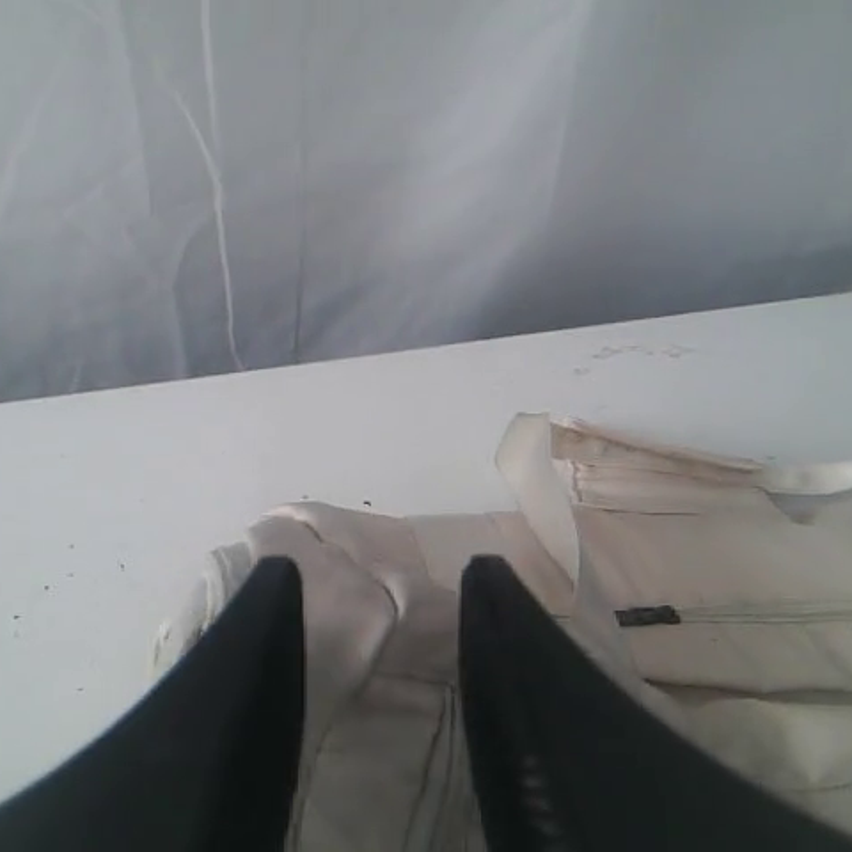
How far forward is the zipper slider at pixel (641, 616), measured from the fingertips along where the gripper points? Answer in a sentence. Counting only the direction the gripper points, the zipper slider at pixel (641, 616) is ahead of the jaw tips by 24.3 cm.
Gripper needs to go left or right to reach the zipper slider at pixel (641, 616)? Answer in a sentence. With respect to the fingers, the zipper slider at pixel (641, 616) is located on the right.
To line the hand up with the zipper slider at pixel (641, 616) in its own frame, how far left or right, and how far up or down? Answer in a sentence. Aligning the claw with the zipper slider at pixel (641, 616) in the gripper frame takes 12.5 cm right and 17.1 cm down.
